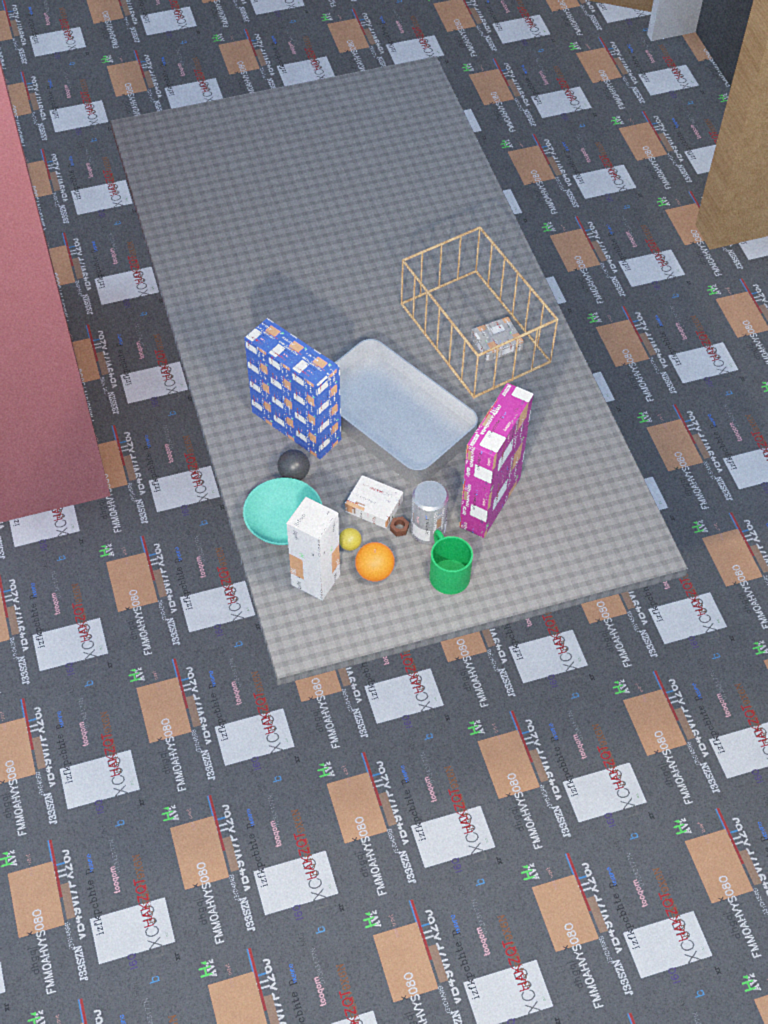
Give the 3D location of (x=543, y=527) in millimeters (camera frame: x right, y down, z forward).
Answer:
(302, 29, 2814)

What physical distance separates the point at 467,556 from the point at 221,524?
4.180ft

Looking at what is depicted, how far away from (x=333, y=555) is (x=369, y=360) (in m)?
0.54

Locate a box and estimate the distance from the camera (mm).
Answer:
[314,548], 2582 mm

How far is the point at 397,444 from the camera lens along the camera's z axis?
291.4 cm

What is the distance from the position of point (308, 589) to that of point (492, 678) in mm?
1025

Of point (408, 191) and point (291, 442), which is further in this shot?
point (408, 191)

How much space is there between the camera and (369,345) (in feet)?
9.90

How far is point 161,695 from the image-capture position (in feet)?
11.77

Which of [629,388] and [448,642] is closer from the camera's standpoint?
[448,642]

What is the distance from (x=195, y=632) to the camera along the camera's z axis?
3.68 meters

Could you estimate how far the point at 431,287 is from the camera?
3.15 metres

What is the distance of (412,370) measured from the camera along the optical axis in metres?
2.98

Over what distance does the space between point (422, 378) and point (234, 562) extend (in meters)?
1.03

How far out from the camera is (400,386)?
299.4 cm

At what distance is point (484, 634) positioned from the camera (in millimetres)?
3688

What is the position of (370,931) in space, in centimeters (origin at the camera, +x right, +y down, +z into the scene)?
(-3.0, 92.5, 327.5)

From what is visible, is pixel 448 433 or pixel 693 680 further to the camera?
pixel 693 680
